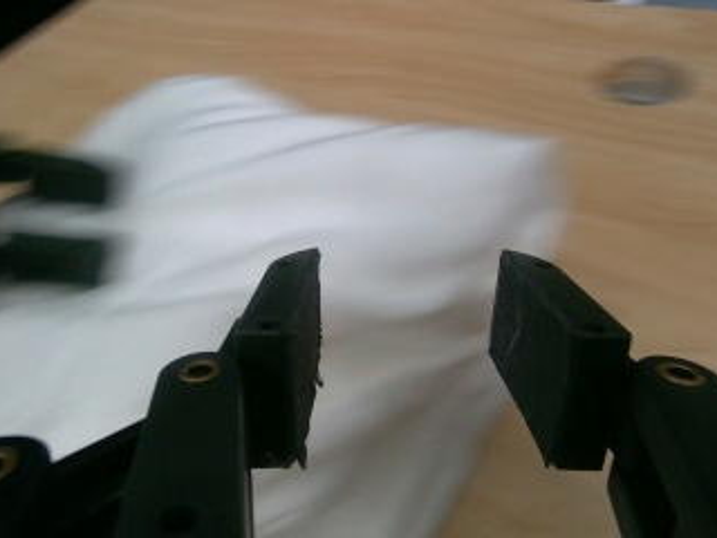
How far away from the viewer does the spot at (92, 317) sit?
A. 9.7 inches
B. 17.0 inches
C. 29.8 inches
A
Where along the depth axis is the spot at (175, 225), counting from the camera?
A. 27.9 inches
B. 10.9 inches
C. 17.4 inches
B
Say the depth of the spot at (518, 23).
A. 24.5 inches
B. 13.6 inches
B
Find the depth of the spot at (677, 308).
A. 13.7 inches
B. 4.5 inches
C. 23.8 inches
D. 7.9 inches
D
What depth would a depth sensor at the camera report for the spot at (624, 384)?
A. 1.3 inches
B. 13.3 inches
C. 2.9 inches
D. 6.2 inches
C
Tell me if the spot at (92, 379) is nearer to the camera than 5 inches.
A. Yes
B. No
B
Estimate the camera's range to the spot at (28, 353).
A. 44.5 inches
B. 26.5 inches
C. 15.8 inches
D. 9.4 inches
D
